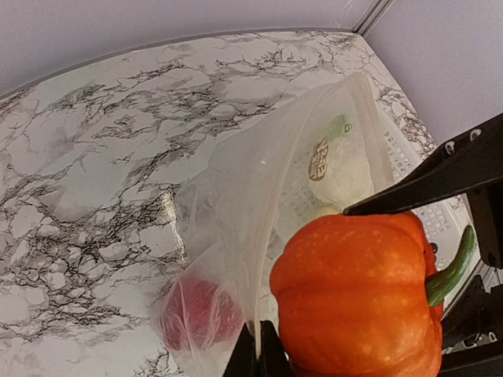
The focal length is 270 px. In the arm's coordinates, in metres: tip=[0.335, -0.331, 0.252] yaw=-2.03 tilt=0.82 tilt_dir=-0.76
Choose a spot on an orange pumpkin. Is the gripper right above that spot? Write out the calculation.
Orange pumpkin: pixel (348, 276)
Where the gripper would land: (258, 331)
Error right in the picture ≈ 0.015 m
Error up in the picture ≈ 0.019 m
Picture right, in the arm's axes = (cos(yaw), sin(yaw)) = (cos(-2.03), sin(-2.03)) = (-0.443, -0.896)
Picture up, in the arm's axes = (-sin(yaw), cos(yaw)) = (0.896, -0.443)
Move = error right * picture right + error up * picture up = 0.015 * (-0.443, -0.896) + 0.019 * (0.896, -0.443) = (0.010, -0.022) m
Target = tip + move = (0.335, -0.331) + (0.010, -0.022) = (0.345, -0.353) m
Length of the move = sqrt(0.010^2 + (-0.022)^2) = 0.024 m
Lined up (within 0.02 m)? 0.024 >= 0.02, so no
